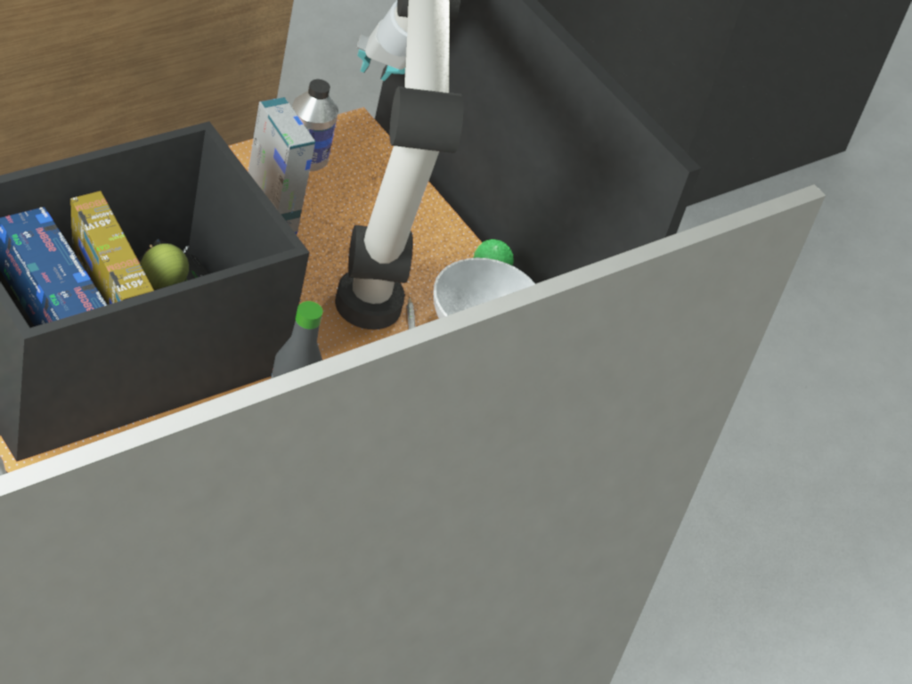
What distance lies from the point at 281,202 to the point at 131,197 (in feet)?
0.760

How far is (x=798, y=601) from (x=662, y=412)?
4.268ft

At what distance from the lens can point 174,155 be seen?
8.592 feet

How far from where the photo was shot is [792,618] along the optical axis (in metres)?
3.610

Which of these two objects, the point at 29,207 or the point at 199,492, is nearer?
the point at 199,492

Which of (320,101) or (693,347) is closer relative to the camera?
(693,347)

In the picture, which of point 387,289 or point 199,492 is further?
point 387,289

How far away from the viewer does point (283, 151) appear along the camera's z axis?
2718 millimetres

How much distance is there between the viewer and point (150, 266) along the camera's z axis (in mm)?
2543

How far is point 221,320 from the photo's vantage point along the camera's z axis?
2.496 m

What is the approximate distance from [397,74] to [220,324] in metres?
0.671

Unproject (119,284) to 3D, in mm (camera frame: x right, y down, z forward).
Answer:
(-405, -69, 2444)

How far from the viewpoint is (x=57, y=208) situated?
2.566 meters

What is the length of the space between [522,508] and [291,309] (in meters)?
0.403

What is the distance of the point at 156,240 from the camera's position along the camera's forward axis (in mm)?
2719

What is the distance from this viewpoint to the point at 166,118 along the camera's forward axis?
317.6 centimetres

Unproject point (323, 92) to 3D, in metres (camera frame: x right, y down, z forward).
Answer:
(-0.186, -0.351, 2.852)
